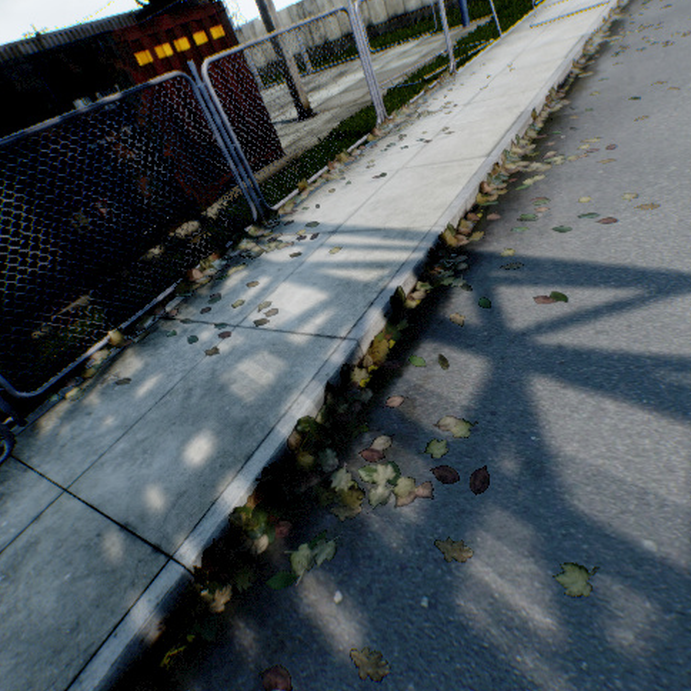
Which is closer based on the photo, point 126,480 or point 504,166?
point 126,480

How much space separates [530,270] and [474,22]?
19882 millimetres

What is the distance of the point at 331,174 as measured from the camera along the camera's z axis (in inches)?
289

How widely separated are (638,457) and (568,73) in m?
8.73

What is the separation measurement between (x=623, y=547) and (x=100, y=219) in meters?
7.74

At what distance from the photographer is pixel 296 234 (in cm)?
598

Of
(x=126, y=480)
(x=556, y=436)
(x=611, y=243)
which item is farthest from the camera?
(x=611, y=243)

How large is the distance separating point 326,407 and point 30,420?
10.1 feet

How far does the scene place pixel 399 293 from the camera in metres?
4.11

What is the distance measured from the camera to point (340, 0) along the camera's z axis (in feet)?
93.4

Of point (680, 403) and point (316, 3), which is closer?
point (680, 403)

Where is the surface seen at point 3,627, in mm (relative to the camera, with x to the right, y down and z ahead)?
(-1920, 1577, 2721)

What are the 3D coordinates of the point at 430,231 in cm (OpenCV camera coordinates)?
(90, -120, 472)

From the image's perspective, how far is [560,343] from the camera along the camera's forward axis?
3.16 metres

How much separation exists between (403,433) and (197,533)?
4.50ft

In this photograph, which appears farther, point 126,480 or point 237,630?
point 126,480

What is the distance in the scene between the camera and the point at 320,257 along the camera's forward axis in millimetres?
5154

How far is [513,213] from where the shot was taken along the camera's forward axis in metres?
4.84

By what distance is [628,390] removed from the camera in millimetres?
2682

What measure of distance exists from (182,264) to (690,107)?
707 cm

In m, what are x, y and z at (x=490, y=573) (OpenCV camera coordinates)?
(0.69, 1.07, 2.20)

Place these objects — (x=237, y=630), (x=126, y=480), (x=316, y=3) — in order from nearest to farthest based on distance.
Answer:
(x=237, y=630)
(x=126, y=480)
(x=316, y=3)

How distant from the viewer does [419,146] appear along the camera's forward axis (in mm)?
7228
